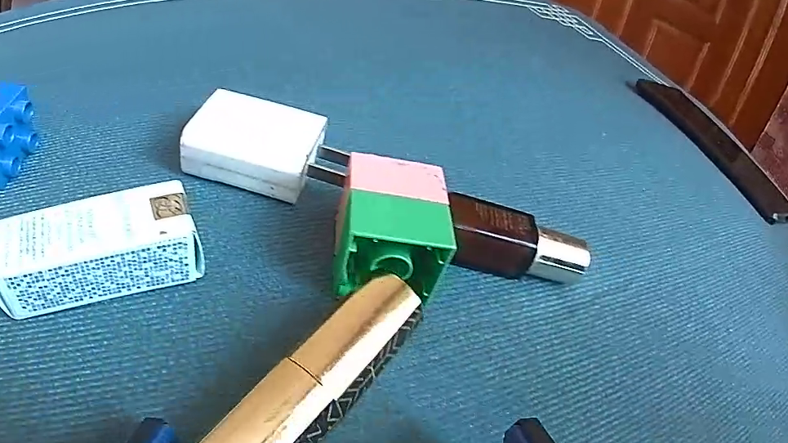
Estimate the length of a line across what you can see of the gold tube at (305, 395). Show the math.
Physical span ≈ 2.1 cm
Edges: (275, 367), (335, 424)
Span in the image = √((335 - 275)² + (424 - 367)²) = 83 px
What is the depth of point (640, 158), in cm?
26.2
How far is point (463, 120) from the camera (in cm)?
24.7
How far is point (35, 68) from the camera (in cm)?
23.8
